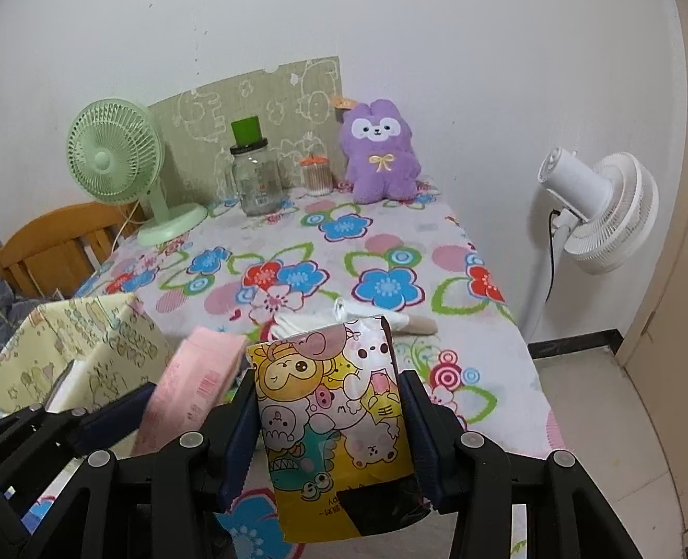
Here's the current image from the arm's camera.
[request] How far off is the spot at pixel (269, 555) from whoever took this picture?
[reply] 14.5 cm.
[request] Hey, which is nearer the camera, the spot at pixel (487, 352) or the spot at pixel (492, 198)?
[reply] The spot at pixel (487, 352).
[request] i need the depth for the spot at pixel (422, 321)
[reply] 28.9 cm.
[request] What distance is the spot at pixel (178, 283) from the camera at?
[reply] 43.2 cm.
